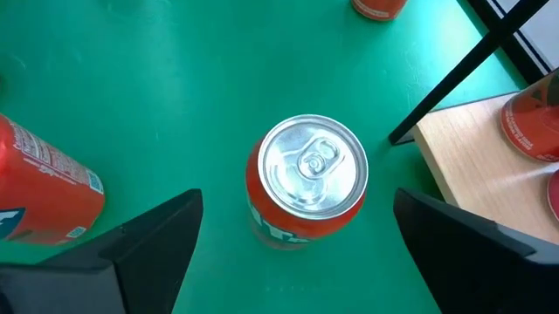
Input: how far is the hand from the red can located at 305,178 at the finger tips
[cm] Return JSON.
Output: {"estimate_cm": 2.6}
